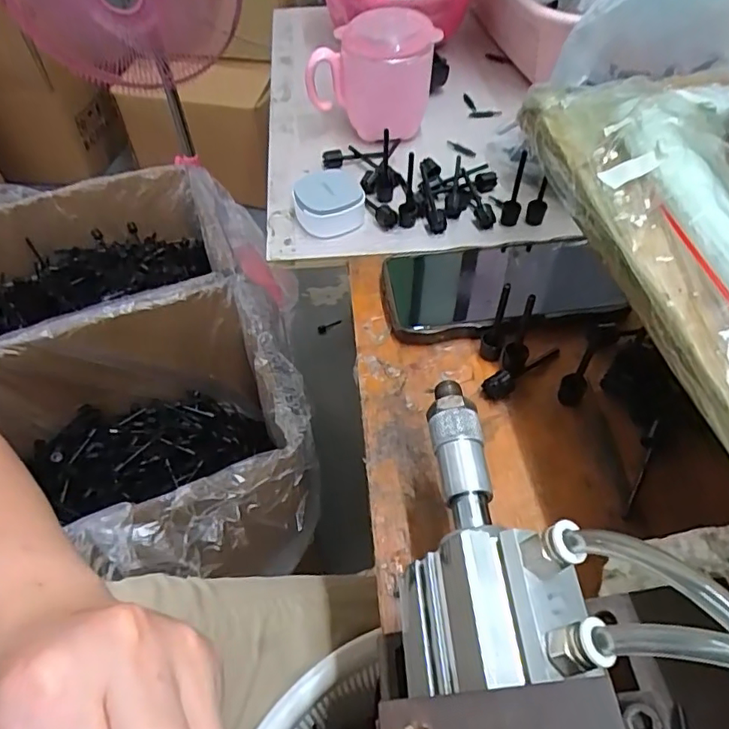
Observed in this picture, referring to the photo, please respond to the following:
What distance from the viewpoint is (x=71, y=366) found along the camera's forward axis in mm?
781

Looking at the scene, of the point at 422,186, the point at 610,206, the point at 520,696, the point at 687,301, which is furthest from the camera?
the point at 422,186

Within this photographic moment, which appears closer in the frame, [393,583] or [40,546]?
[40,546]

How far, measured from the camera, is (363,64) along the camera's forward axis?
47.5 centimetres

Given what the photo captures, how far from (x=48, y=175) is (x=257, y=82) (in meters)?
0.63

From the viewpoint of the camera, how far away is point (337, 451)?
54.55 inches

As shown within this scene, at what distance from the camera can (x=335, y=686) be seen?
1.408 ft

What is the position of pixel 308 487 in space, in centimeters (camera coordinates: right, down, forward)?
(-6.6, 14.5, 66.3)

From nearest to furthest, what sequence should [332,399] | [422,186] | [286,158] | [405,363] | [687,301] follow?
[687,301] → [405,363] → [422,186] → [286,158] → [332,399]

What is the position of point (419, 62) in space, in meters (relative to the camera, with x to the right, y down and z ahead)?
(0.045, -0.250, 0.466)

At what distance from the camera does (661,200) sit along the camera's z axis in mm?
242

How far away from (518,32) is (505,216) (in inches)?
9.89

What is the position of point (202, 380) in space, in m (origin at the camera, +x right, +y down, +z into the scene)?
(-0.255, 0.025, 0.882)

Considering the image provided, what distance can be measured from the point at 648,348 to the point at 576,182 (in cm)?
13.5

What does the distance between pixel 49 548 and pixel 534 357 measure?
0.935 feet

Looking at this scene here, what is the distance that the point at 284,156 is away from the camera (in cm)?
52.8

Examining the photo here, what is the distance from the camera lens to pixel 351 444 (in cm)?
138.6

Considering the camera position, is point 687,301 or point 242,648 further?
point 242,648

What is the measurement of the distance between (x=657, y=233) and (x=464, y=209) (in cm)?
24.8

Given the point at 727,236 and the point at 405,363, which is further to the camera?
the point at 405,363

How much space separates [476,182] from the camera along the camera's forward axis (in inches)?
19.07

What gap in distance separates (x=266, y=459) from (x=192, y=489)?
83 mm

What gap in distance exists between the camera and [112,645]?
14.3cm
